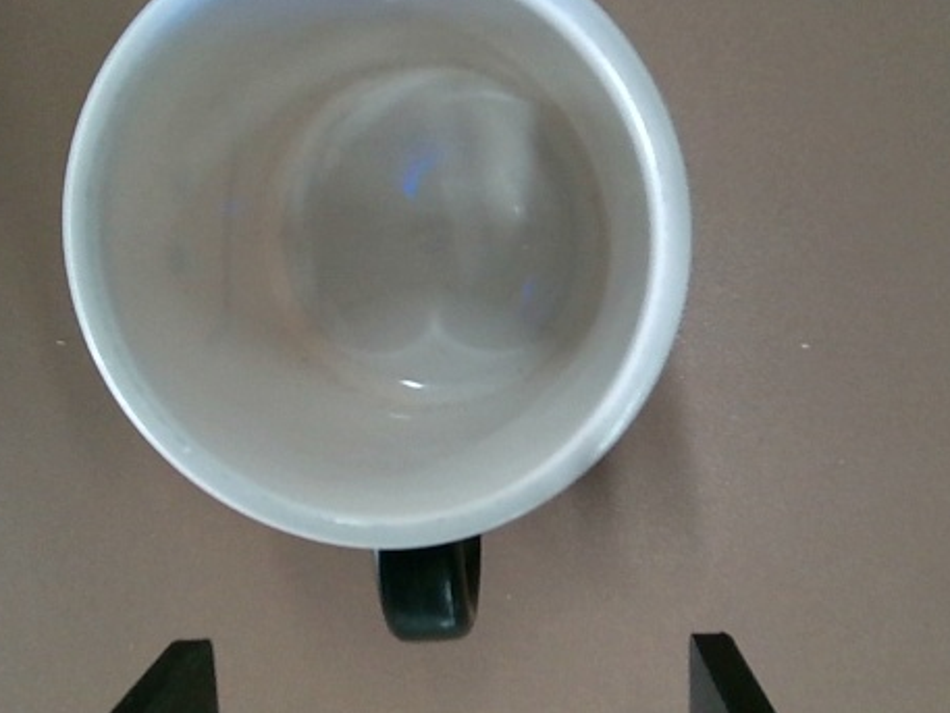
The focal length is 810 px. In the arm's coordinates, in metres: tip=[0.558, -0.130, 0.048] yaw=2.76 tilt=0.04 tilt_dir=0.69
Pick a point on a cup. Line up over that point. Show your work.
Cup: at (375, 190)
Where the gripper would land: (470, 545)
Offset right in the image ≈ -0.022 m
Offset up in the image ≈ 0.095 m
Image right, in the arm's axes = (cos(yaw), sin(yaw)) = (cos(2.76), sin(2.76)) = (-0.928, 0.372)
Image up, in the arm's axes = (-sin(yaw), cos(yaw)) = (-0.372, -0.928)
Move = offset right * image right + offset up * image up = -0.022 * (-0.928, 0.372) + 0.095 * (-0.372, -0.928) = (-0.015, -0.096) m
Goal = tip + move = (0.558, -0.130) + (-0.015, -0.096) = (0.543, -0.226) m
Length of the move = sqrt((-0.015)^2 + (-0.096)^2) = 0.097 m
Lined up already (within 0.02 m)? 0.097 >= 0.02, so no
